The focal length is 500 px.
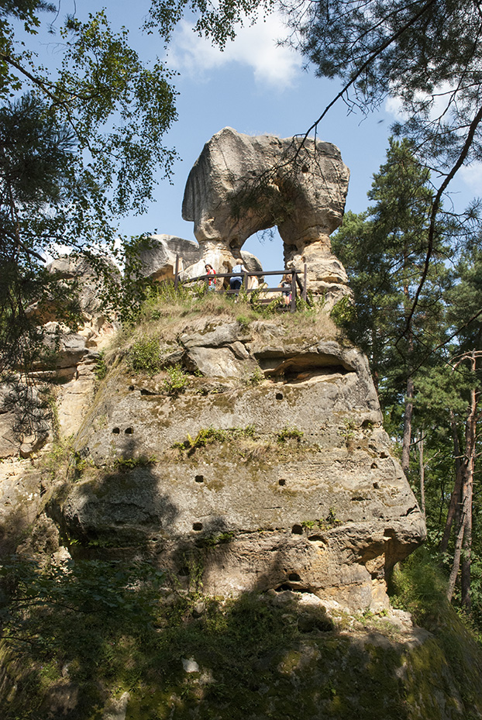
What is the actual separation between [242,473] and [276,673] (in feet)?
9.67

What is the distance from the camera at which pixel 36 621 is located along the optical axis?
5191mm

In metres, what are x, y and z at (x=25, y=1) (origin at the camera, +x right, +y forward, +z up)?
(-2.67, 6.22, 4.44)

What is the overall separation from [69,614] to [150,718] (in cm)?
163

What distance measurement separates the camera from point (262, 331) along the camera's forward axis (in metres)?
10.4

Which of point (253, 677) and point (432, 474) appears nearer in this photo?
point (253, 677)

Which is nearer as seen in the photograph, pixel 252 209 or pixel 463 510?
pixel 252 209

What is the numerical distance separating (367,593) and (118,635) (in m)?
3.71

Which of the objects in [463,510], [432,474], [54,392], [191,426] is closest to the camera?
[191,426]

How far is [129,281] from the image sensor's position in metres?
9.17

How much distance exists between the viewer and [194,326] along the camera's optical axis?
1050cm

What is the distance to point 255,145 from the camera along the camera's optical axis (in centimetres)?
1614

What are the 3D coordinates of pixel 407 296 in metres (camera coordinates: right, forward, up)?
(5.78, 17.44, 2.21)

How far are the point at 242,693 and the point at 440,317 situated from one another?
6345 mm

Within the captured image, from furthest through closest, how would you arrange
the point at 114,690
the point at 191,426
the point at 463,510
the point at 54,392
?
the point at 463,510
the point at 54,392
the point at 191,426
the point at 114,690

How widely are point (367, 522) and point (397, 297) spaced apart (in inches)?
361

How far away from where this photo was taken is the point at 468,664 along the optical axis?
7.91 meters

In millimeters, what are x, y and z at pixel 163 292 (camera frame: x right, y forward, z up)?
(-1894, 12203, 1640)

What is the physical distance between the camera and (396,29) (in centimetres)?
604

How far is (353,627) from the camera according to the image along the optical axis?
7117 mm

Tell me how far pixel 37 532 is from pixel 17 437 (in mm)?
2005

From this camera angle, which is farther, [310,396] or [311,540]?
[310,396]

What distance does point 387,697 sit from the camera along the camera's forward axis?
619 cm
